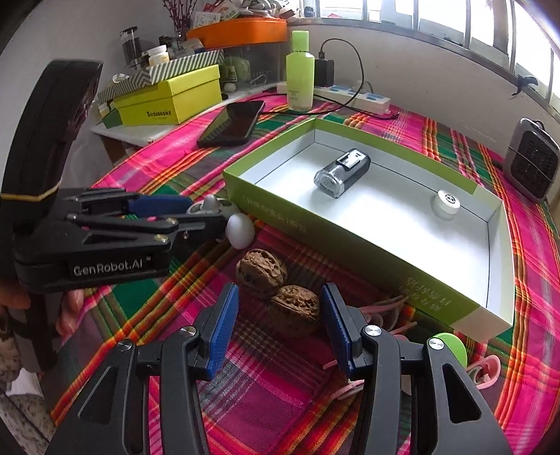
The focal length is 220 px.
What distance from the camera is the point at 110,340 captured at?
11.0 centimetres

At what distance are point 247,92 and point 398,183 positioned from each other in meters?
0.474

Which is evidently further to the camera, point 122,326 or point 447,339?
point 122,326

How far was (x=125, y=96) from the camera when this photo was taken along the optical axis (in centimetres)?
36.3

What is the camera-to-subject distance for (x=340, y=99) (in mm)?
383

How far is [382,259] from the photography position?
0.116 metres

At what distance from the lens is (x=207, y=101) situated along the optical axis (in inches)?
16.09

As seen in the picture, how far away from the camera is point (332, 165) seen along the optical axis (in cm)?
19.2

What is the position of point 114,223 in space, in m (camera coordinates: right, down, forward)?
(-0.085, -0.003, 0.091)

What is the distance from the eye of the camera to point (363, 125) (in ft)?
0.996

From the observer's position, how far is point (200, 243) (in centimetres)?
16.9

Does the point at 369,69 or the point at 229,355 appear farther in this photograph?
the point at 369,69

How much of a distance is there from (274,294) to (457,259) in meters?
0.154

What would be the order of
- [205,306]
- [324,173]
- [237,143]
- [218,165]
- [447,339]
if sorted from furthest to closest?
[237,143]
[218,165]
[324,173]
[205,306]
[447,339]

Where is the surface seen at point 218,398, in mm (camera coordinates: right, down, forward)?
(-34, 95, 93)

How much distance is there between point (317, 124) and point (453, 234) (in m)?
0.194

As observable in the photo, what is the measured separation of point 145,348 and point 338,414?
0.102 meters

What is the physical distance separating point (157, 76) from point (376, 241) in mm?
444

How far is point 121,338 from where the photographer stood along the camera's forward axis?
0.373 ft

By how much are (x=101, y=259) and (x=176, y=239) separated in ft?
0.169

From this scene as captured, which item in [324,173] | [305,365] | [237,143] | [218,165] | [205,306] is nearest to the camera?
[305,365]

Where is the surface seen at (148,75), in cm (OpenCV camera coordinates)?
(-24.0, -28.2, 28.0)

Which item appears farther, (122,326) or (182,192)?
(182,192)
